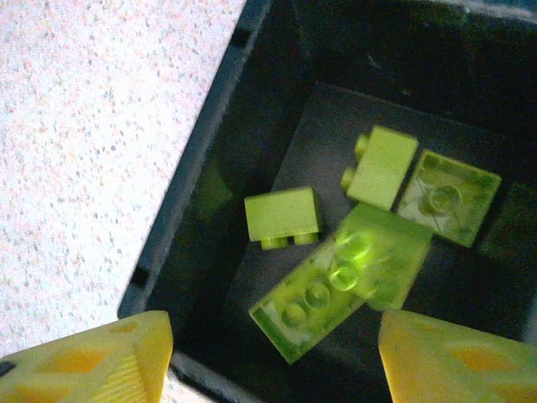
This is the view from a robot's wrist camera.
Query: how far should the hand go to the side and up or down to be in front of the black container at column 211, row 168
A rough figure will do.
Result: Just 2 cm to the left and 3 cm up.
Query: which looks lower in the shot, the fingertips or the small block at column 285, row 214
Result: The fingertips are lower in the shot.
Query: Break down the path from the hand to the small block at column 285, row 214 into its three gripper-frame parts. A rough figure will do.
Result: It needs 1 cm to the right, 0 cm up and 6 cm forward.
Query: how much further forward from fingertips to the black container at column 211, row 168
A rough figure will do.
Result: I'd say 4 cm.
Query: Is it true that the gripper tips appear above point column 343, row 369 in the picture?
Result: Yes.
